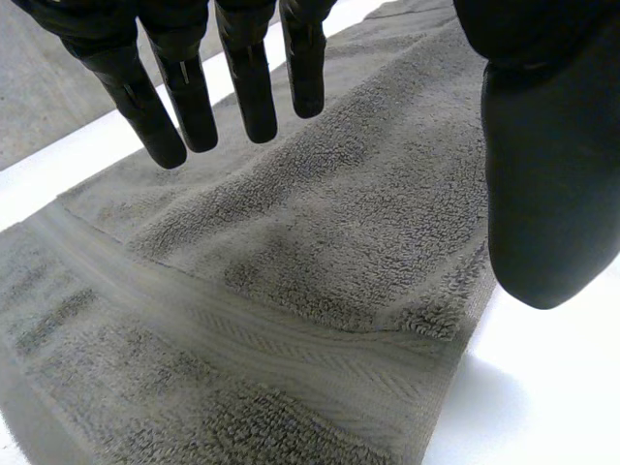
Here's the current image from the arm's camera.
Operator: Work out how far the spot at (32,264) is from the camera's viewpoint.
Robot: 10.6 inches
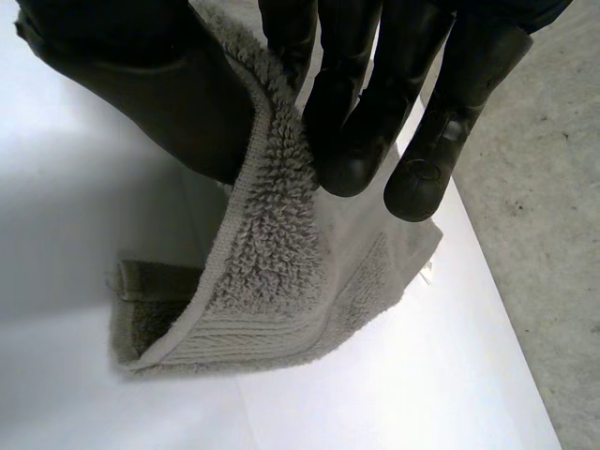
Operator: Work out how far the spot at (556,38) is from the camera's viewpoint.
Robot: 20.8 inches
